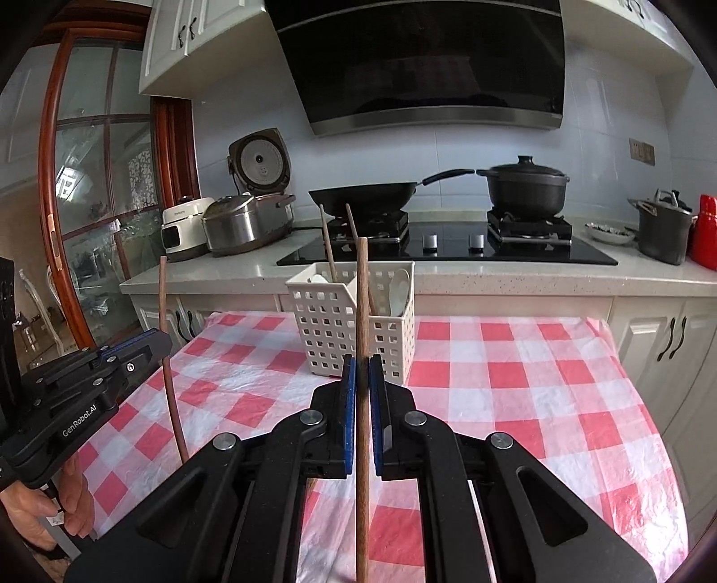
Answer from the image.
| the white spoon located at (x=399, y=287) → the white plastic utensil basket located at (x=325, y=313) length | 10.5 centimeters. |
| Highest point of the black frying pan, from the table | 23.6 centimeters. |
